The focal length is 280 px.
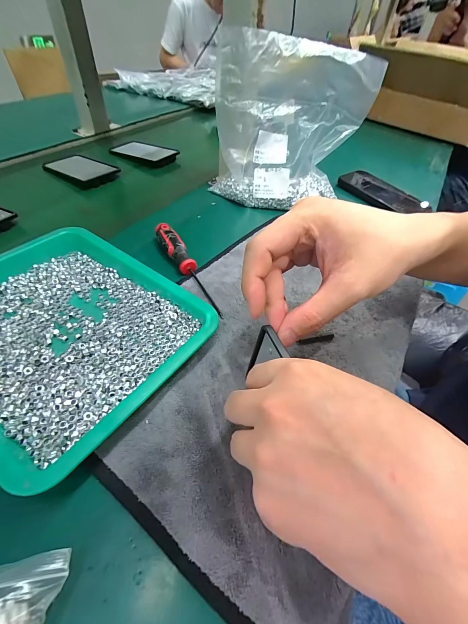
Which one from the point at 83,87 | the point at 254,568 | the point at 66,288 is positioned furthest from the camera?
the point at 83,87

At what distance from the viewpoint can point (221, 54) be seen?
35.2cm

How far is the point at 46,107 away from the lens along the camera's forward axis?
71.2 cm

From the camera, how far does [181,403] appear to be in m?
0.211

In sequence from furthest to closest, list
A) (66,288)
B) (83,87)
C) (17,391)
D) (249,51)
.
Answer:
(83,87)
(249,51)
(66,288)
(17,391)

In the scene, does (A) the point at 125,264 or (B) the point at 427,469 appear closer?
(B) the point at 427,469

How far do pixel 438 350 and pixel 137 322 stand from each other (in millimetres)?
906

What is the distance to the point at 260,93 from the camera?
1.207 feet

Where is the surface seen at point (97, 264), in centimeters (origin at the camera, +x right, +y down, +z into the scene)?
(-14.7, -5.1, 30.2)

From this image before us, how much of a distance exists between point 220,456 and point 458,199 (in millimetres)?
1300

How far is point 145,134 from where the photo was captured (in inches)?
25.89

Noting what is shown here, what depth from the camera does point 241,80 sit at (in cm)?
36.2

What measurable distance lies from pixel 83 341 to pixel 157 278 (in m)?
0.087

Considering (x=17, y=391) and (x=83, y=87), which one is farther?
(x=83, y=87)

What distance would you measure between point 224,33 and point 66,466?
18.32 inches

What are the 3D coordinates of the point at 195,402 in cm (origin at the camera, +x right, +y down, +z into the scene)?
(-3.0, 7.0, 21.6)

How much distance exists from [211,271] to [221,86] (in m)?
0.259

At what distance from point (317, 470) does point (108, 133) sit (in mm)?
713

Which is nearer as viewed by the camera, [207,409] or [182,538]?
[182,538]

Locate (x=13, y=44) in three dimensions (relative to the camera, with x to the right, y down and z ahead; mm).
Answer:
(-740, -900, 945)

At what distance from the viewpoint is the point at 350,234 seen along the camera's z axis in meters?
0.171

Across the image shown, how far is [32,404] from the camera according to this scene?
0.194 m

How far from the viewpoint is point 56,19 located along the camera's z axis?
44.9cm
